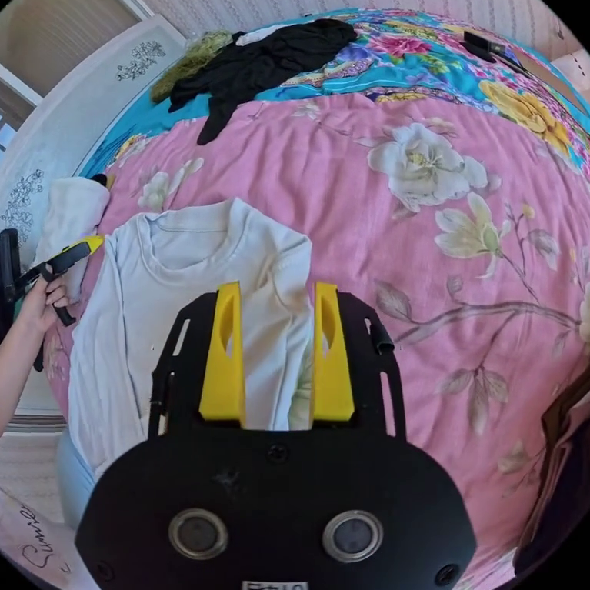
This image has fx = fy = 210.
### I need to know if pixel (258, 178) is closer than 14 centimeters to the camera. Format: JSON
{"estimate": false}

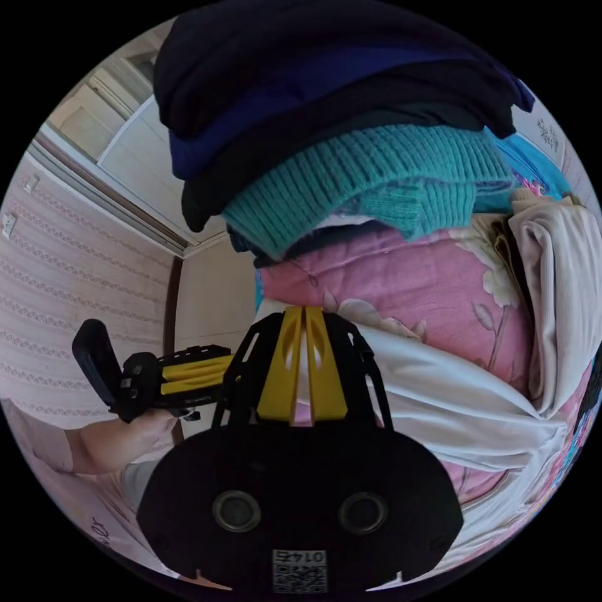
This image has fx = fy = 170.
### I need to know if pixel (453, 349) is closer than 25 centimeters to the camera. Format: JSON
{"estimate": true}

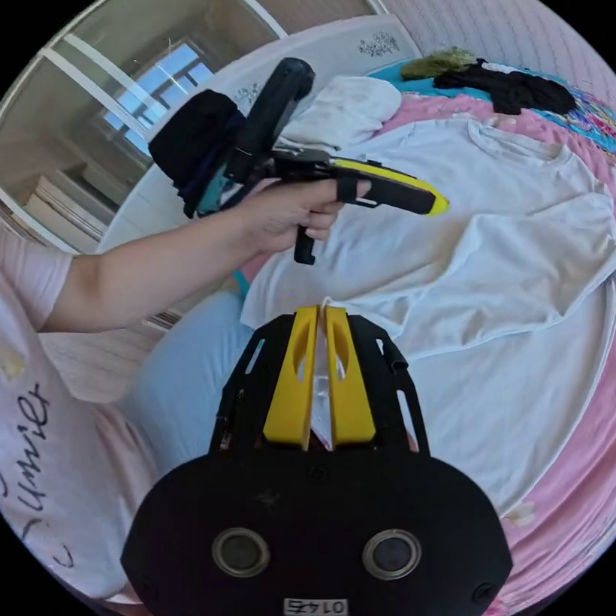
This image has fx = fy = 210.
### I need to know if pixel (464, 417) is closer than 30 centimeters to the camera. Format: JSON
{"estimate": true}

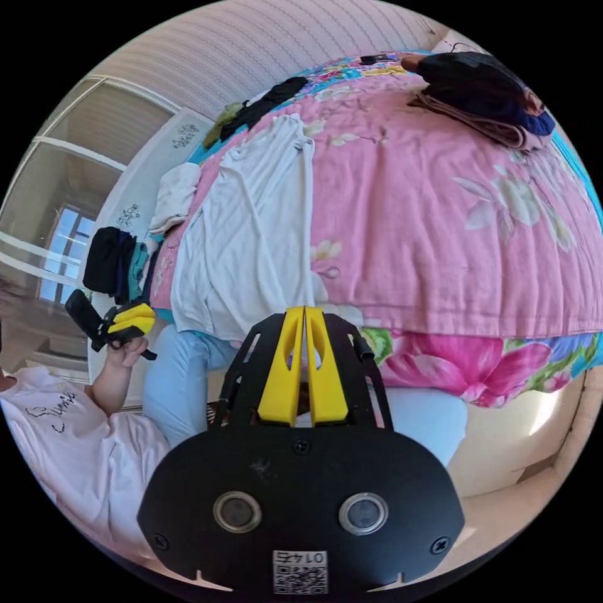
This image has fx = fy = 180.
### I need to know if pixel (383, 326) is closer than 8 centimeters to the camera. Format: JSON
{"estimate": false}

